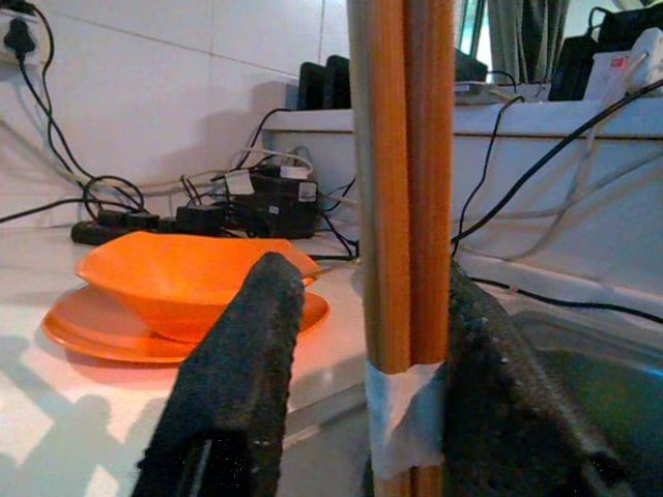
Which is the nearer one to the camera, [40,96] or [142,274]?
[142,274]

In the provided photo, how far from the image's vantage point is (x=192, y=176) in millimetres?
823

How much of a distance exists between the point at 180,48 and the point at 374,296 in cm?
84.1

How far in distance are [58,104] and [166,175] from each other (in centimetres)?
20.4

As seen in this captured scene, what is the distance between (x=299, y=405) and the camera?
0.268 meters

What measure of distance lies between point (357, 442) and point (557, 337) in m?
0.268

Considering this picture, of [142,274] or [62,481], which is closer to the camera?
[62,481]

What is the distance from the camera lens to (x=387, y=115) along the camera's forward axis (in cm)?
6.2

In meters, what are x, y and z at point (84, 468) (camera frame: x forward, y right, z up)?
(0.204, -0.122, -0.112)

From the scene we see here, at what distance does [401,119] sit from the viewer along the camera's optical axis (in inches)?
2.49

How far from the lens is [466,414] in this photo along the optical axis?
0.226 ft

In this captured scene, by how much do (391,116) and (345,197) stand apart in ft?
2.243

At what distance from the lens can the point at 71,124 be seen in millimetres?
666

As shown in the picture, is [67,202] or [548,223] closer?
[548,223]

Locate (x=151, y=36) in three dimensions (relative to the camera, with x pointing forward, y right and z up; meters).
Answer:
(0.728, -0.318, 0.363)

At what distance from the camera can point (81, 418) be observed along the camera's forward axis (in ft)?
0.786

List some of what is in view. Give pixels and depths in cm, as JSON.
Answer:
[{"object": "chopsticks", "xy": [403, 207], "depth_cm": 6.6}]

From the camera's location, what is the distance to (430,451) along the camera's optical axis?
2.98 inches
